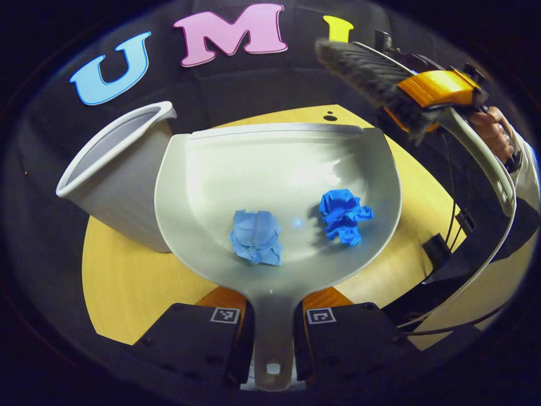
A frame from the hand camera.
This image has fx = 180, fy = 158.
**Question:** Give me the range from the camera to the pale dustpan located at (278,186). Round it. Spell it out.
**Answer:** fifteen centimetres

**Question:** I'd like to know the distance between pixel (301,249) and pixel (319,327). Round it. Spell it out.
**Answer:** eight centimetres

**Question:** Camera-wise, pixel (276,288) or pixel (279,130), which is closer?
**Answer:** pixel (276,288)

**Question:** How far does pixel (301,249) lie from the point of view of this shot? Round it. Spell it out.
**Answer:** fourteen centimetres

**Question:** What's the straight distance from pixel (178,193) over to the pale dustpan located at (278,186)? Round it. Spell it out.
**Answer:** eight centimetres

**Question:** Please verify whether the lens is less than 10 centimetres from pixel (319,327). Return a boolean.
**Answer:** true

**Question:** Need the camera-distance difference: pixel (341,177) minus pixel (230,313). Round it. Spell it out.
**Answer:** eight centimetres

